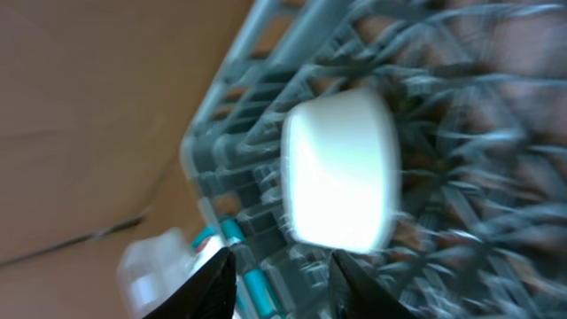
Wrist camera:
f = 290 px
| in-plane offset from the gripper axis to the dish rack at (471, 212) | right by 139 millimetres, down by 52 millimetres |
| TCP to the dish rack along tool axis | 103 millimetres |
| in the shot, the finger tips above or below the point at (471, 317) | above |
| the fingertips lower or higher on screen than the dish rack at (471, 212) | lower |
